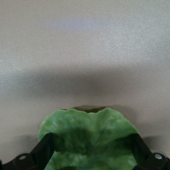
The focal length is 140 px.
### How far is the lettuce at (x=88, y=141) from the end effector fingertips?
~2.8 cm

